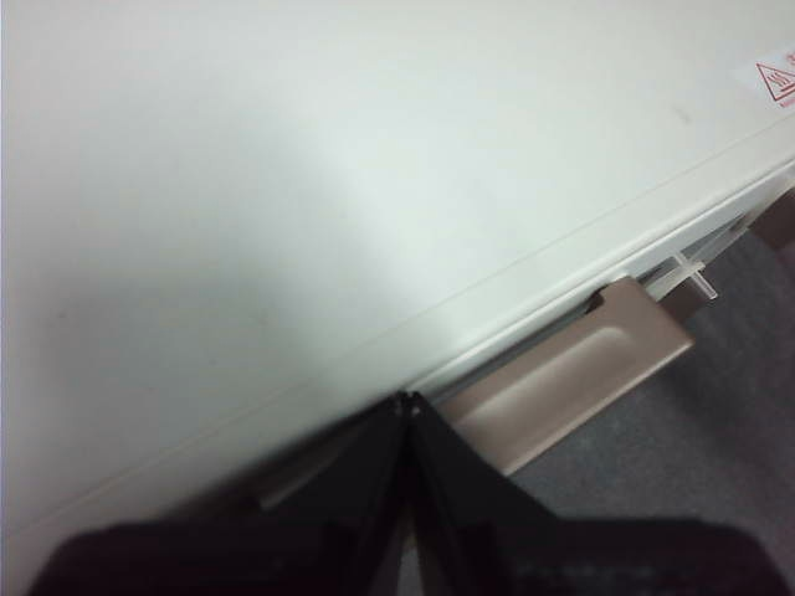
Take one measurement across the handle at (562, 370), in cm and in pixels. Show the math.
Actual size: about 2.3 cm
Edge pixels: (542, 342), (593, 414)
Size in the image = sqrt((593 - 542)^2 + (414 - 342)^2) = 88 px
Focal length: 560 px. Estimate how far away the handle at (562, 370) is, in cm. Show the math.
Distance = focal length * actual size / size in the image = 560 * 2.3 / 88 = 14.6 cm
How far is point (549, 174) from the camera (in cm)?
16.5
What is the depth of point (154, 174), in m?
0.148
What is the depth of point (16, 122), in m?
0.150
